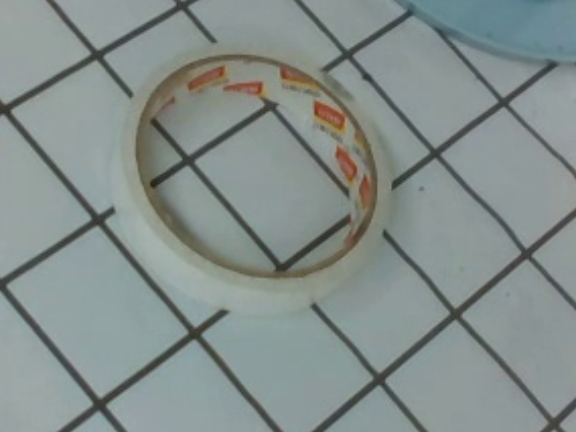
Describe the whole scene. A roll of clear or whitish tape lies on a white surface marked with a grid of dark lines. Red and yellow labels are printed around the inside of its core. Part of a light blue object with a curved edge shows in the top right corner.
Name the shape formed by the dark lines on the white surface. The dark lines form a grid of squares.
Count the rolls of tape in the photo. There is one roll of tape.
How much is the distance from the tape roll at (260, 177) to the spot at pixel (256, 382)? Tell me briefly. Straight line: 2.9 in.
